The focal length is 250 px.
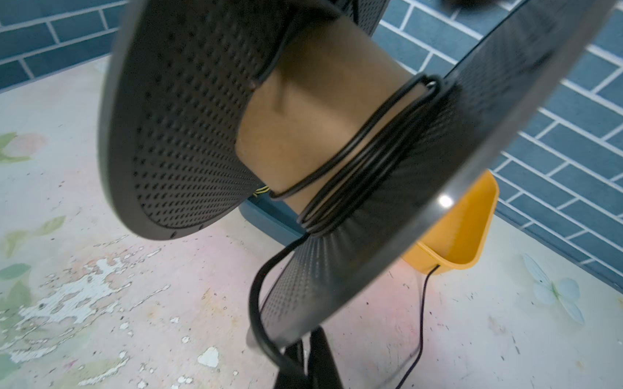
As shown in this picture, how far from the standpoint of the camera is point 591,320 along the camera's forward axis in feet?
1.377

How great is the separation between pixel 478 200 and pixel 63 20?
2.628 feet

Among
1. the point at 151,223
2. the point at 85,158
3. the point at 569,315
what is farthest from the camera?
the point at 569,315

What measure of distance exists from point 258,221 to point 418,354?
0.257m

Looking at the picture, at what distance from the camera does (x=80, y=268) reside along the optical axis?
27.0cm

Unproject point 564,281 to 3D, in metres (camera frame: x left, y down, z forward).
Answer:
(-0.448, 0.145, 0.450)

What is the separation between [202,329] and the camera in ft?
0.880

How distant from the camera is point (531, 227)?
0.519m

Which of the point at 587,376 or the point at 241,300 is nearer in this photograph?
the point at 241,300

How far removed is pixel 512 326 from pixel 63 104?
2.498ft

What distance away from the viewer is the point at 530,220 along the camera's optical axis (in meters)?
0.512

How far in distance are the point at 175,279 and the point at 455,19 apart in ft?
1.713

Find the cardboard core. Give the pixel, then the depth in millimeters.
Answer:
(308, 113), 98 millimeters

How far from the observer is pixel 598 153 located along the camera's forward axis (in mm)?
397

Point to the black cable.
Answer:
(319,216)

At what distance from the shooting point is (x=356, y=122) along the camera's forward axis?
0.096 m

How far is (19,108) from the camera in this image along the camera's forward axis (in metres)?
0.359

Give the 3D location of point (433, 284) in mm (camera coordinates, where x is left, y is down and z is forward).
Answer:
(-183, 127, 377)

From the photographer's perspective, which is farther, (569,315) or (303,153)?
(569,315)
